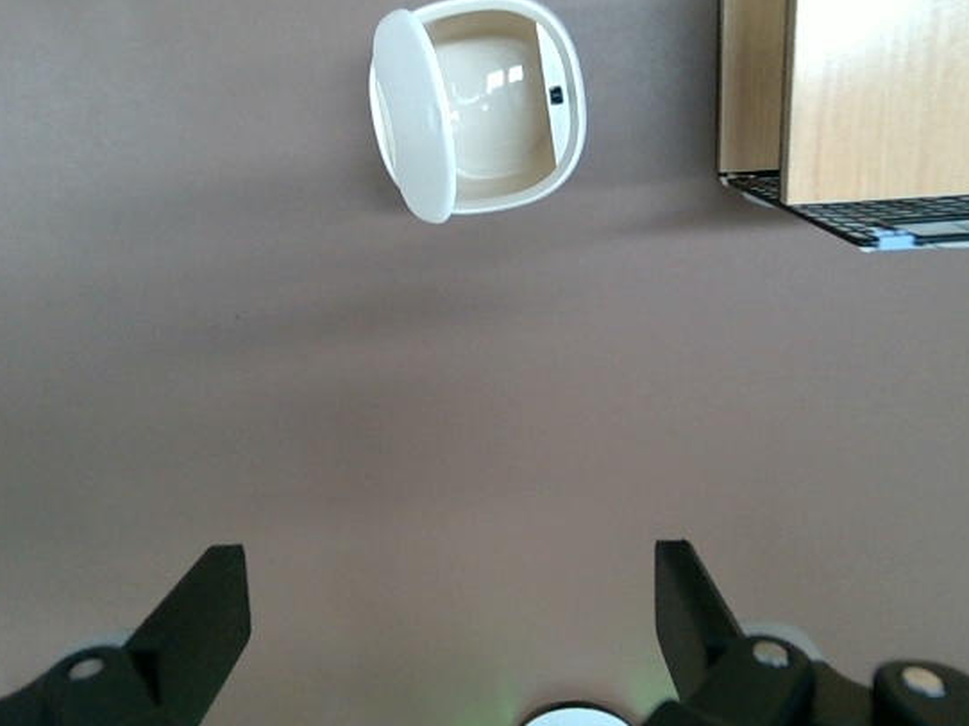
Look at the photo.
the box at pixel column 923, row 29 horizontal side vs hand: right
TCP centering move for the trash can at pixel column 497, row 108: right: 0.5 centimeters, up: 15.3 centimeters
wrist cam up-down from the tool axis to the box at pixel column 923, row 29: up: 17.2 centimeters
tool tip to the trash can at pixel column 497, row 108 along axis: 41.8 centimeters
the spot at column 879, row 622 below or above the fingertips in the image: below
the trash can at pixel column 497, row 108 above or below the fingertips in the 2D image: above
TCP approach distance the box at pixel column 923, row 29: 24.9 centimeters
